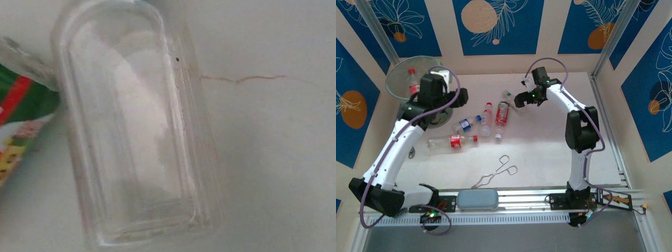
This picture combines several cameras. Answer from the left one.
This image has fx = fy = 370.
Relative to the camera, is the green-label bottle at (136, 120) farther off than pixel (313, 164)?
No.
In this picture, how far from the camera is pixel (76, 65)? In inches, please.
5.6 in.
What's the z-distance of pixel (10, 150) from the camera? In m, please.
0.162 m.
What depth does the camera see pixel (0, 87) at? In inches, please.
5.7 in.
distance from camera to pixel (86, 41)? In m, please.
0.140 m.
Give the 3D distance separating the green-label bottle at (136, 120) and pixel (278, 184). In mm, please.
86 mm.
